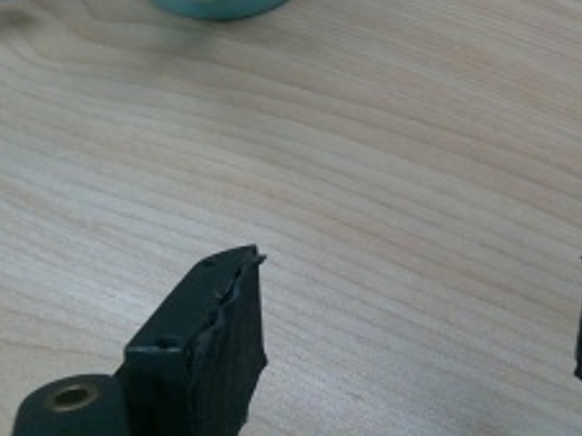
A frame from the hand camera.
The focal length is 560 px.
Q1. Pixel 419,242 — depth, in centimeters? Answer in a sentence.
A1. The scene depth at pixel 419,242 is 16 cm.

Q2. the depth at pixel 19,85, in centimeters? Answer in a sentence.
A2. From the look of it, pixel 19,85 is 21 cm from the camera.

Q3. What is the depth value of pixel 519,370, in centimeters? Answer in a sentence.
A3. The range from the camera to pixel 519,370 is 13 cm.

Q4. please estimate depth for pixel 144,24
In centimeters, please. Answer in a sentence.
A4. The camera sees pixel 144,24 at a depth of 22 cm.

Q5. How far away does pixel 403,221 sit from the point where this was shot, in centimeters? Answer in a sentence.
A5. Pixel 403,221 sits 16 cm from the camera.

